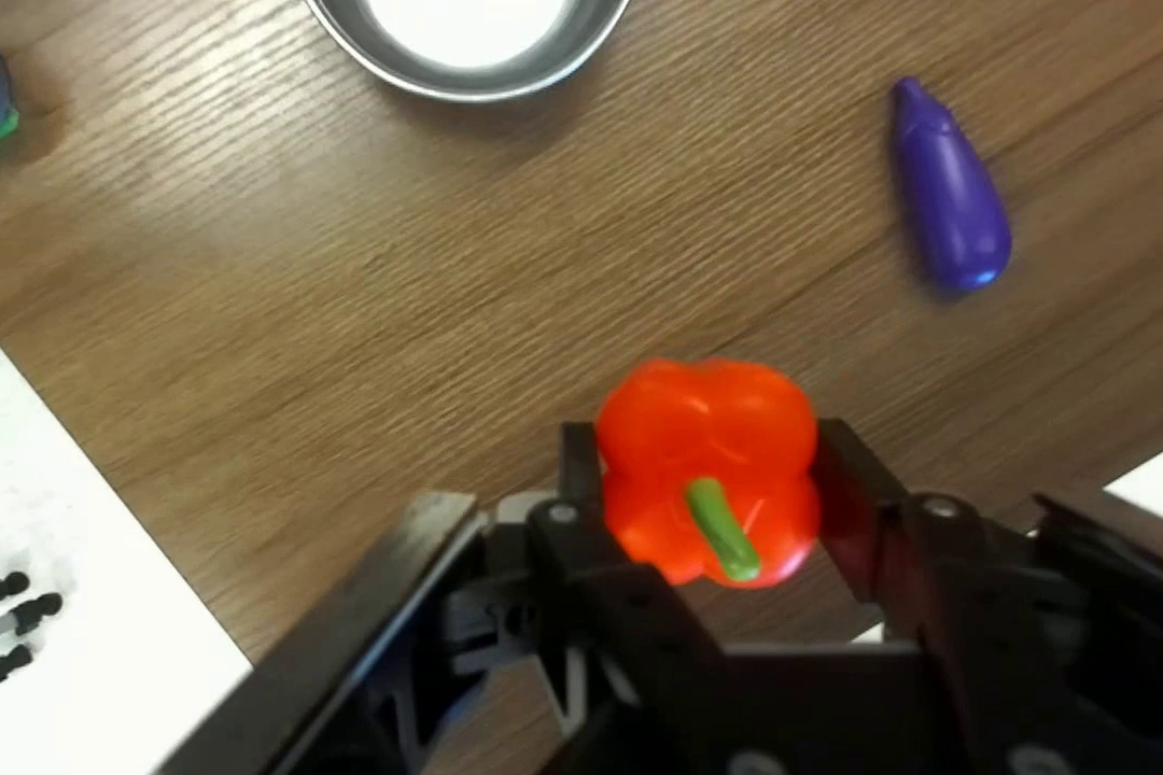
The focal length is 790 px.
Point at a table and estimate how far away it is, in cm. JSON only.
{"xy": [366, 313], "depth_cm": 31.9}
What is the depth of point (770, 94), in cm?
31.7
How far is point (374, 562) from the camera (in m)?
0.109
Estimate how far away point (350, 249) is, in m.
0.313
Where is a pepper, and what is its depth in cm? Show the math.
Location: (711, 431)
Edges: (708, 360), (708, 578)
Apparent size = 578 - 360 = 218 px
Real size ≈ 4.5 cm
Distance = focal length * real size / apparent size = 790 * 4.5 / 218 = 16.3 cm
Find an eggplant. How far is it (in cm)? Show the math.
Location: (950, 195)
Edges: (908, 78), (981, 286)
Apparent size = sqrt((981 - 908)^2 + (286 - 78)^2) = 220 px
Real size ≈ 8.8 cm
Distance = focal length * real size / apparent size = 790 * 8.8 / 220 = 31.6 cm
